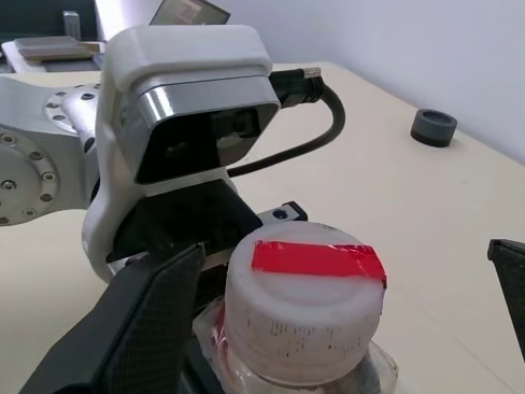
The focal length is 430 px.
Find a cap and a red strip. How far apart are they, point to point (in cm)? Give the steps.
Cap: at (300, 328), depth ≈ 9.9 cm
Red strip: at (300, 253), depth ≈ 11.4 cm
Gap in the image plane ≈ 1.6 cm
Depth gap = 11.4 - 9.9 = 1.5 cm
Straight-line distance = sqrt(gap in the image plane^2 + depth gap^2) = sqrt(1.6^2 + 1.5^2) = 2.2 cm
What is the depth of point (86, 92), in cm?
22.1
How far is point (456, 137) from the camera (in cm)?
73.0
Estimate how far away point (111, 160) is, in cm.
15.2
